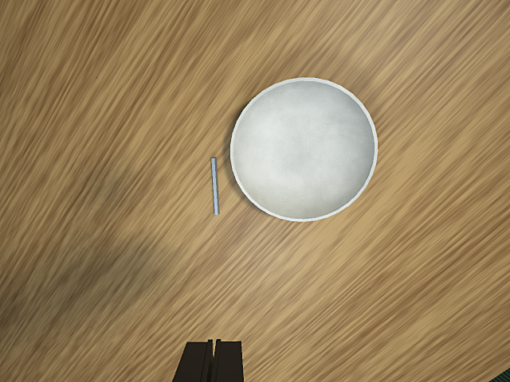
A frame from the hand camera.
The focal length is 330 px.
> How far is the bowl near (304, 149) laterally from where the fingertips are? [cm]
Right by 7 cm.
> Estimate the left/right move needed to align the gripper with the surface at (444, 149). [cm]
Right by 21 cm.
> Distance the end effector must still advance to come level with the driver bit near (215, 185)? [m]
0.27 m.
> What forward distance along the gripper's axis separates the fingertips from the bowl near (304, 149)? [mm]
262 mm.
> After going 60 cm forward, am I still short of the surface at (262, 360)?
No.
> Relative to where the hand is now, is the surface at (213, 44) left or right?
Left.
